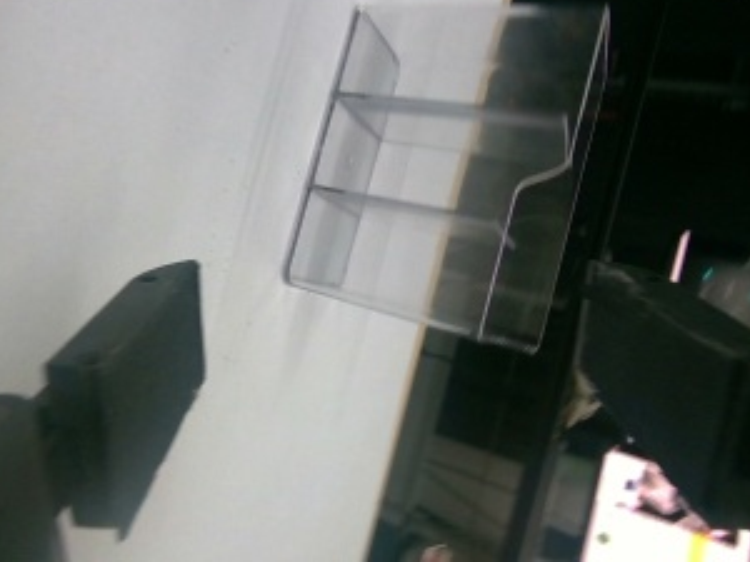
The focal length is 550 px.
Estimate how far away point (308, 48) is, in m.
0.21
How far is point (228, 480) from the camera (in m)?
0.23
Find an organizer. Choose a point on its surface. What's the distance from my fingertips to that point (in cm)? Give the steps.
Where the fingertips would meet: pixel (384, 293), depth ≈ 11.2 cm
Organizer: pixel (433, 226), depth ≈ 20.4 cm
Forward = object depth - fingertip depth = 20.4 - 11.2 = 9.2 cm
Right of the fingertips ≈ 2.6 cm
Down from the fingertips ≈ -2.0 cm
Straight-line distance = √(forward² + right² + down²) = √(9.2² + 2.6² + (-2.0)²) = 9.8 cm
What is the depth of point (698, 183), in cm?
144.7
